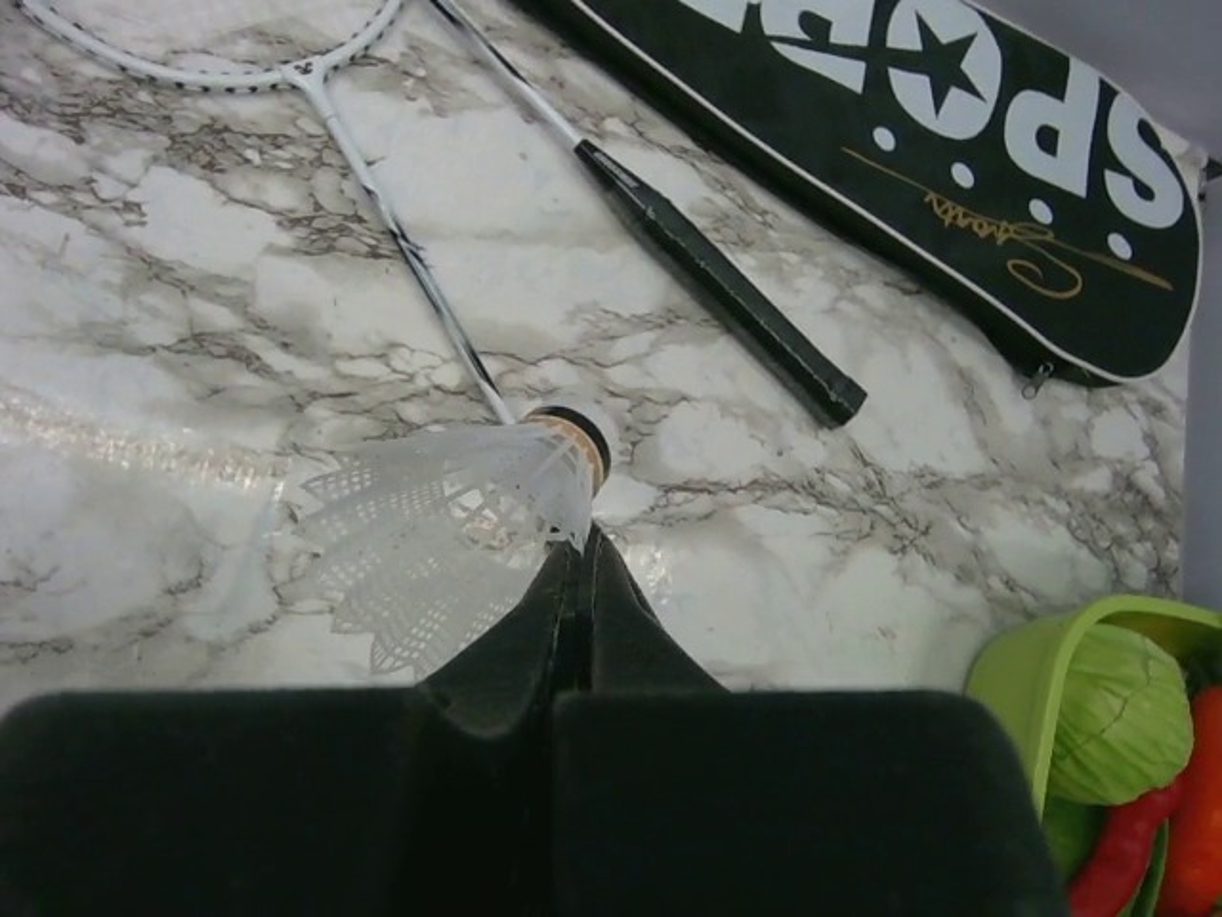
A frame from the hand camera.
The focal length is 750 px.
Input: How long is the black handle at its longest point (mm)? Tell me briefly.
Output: Around 209 millimeters, longest side.
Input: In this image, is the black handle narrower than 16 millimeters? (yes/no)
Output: No
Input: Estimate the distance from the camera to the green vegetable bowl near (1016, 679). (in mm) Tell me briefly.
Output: Close to 403 millimeters.
